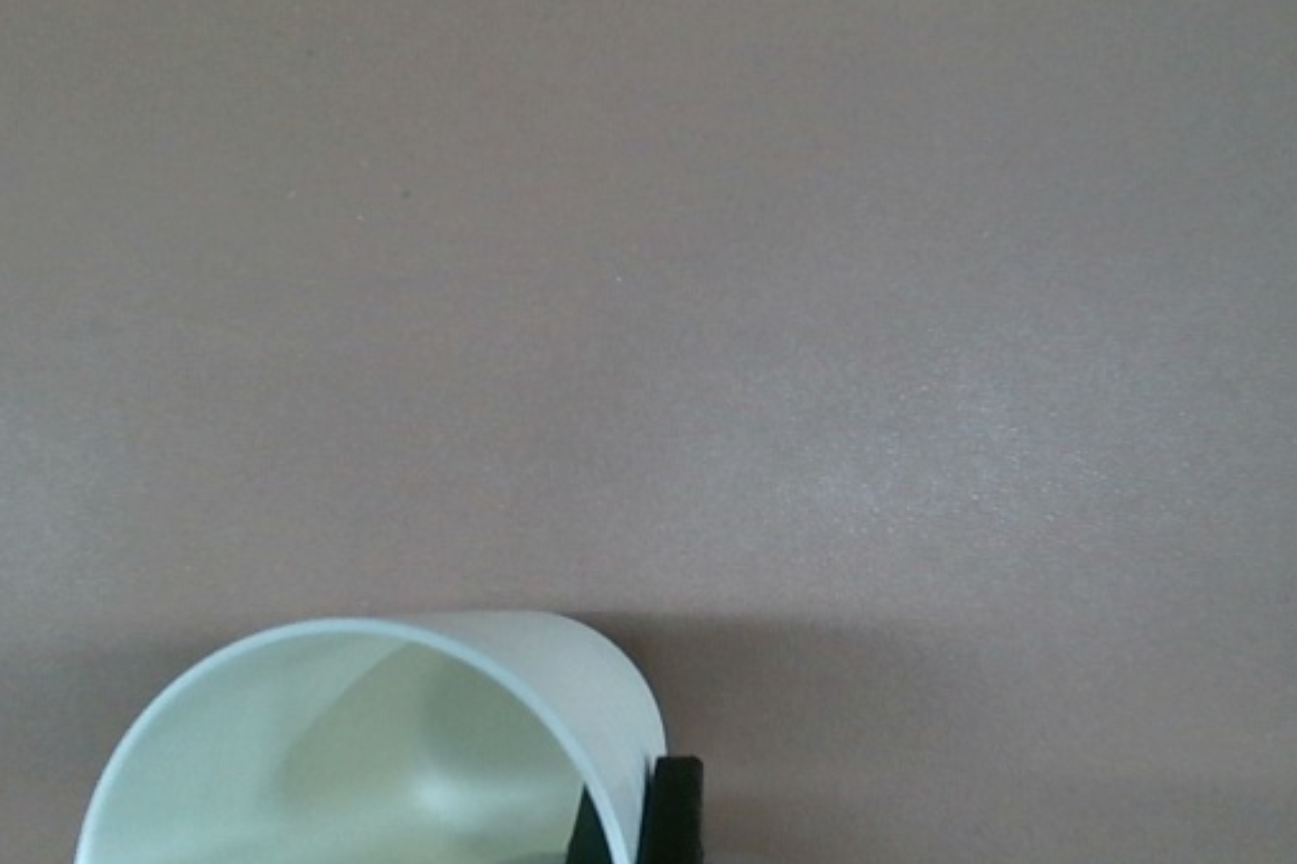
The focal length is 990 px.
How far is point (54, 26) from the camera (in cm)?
23.1
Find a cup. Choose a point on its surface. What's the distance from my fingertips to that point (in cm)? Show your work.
Where the fingertips would meet: pixel (644, 806), depth ≈ 16.4 cm
Cup: pixel (332, 760), depth ≈ 18.2 cm
Forward = object depth - fingertip depth = 18.2 - 16.4 = 1.8 cm
Right of the fingertips ≈ -5.9 cm
Down from the fingertips ≈ -0.2 cm
Distance = √(forward² + right² + down²) = √(1.8² + (-5.9)² + (-0.2)²) = 6.2 cm
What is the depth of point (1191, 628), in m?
0.205
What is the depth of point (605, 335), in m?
0.217
